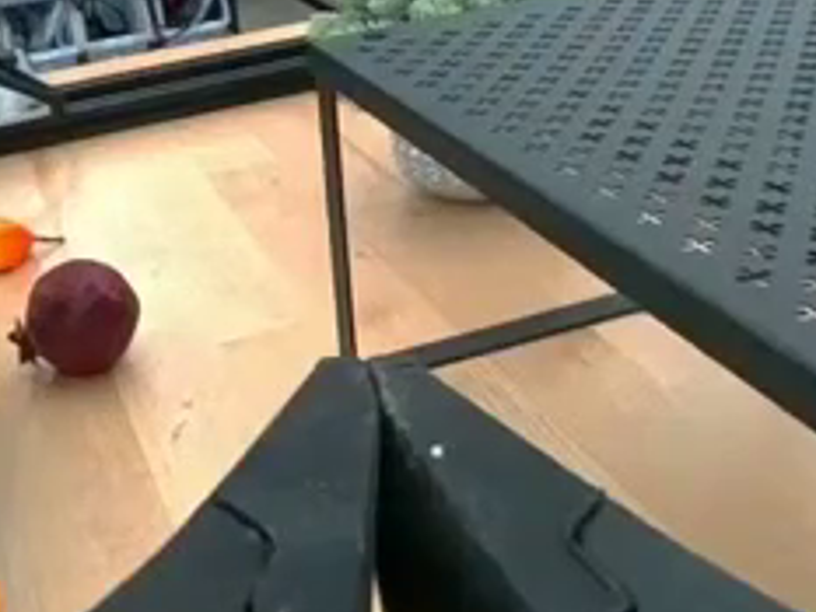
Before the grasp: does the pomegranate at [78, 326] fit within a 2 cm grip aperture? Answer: no
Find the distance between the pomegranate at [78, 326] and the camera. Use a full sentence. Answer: The camera is separated from the pomegranate at [78, 326] by 39.8 cm.
